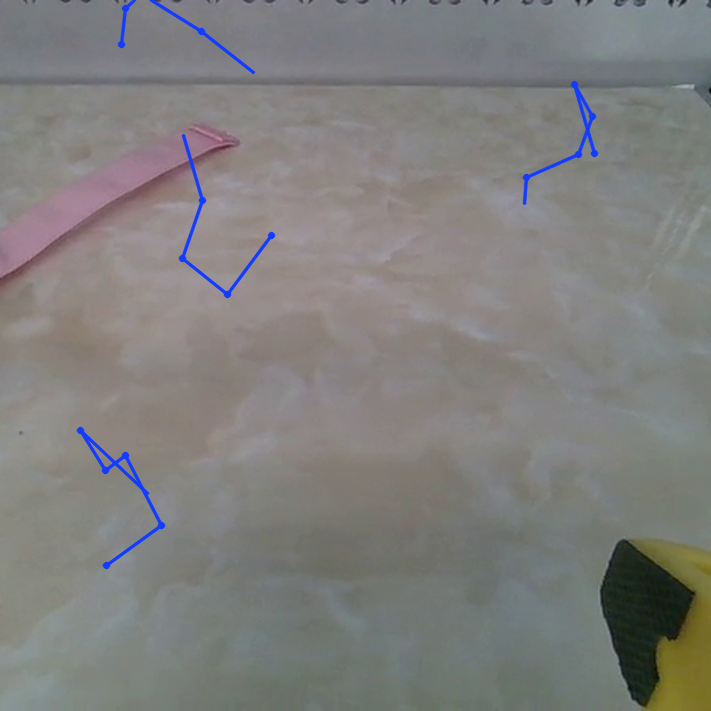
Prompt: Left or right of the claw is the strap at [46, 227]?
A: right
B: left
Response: B: left

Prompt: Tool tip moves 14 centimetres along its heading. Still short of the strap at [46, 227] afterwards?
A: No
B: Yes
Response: B: Yes

